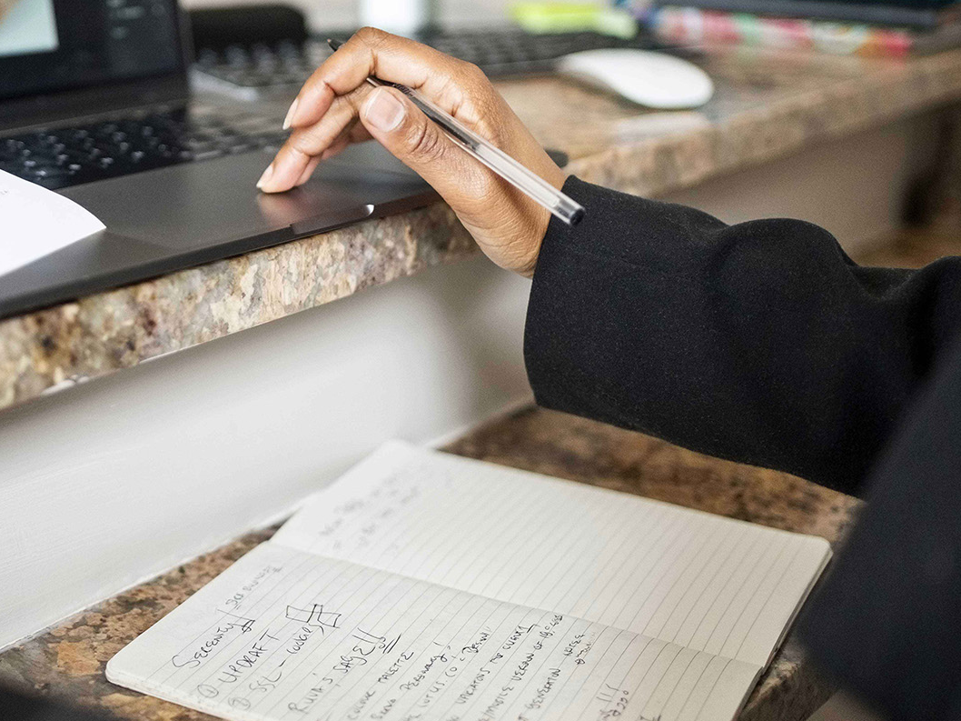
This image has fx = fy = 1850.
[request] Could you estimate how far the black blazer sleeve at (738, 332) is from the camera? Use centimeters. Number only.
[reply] 78.1
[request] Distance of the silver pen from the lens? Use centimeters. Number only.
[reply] 77.3
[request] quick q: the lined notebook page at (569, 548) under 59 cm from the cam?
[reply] no
